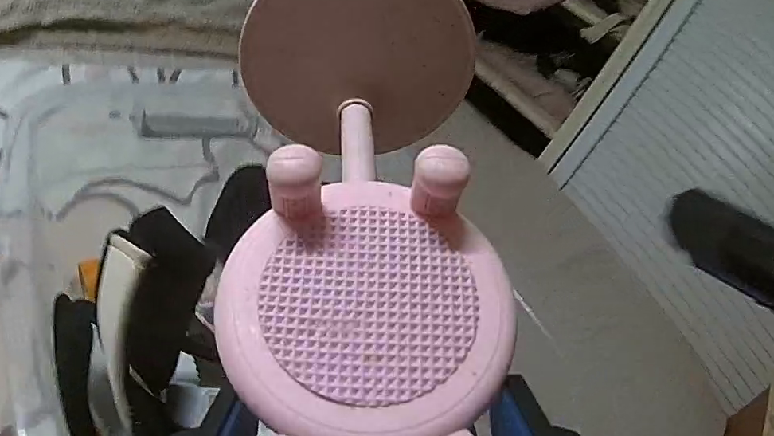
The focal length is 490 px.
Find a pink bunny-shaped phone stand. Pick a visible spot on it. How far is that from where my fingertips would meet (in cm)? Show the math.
Where the fingertips would meet: pixel (368, 386), depth ≈ 13.1 cm
Pink bunny-shaped phone stand: pixel (363, 305), depth ≈ 11.0 cm
Forward = object depth - fingertip depth = 11.0 - 13.1 = -2.1 cm
Right of the fingertips ≈ -0.1 cm
Down from the fingertips ≈ -2.4 cm
Distance = sqrt(forward^2 + right^2 + down^2) = sqrt((-2.1)^2 + (-0.1)^2 + (-2.4)^2) = 3.2 cm
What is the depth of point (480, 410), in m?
0.102
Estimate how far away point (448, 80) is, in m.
0.182
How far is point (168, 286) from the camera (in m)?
0.185
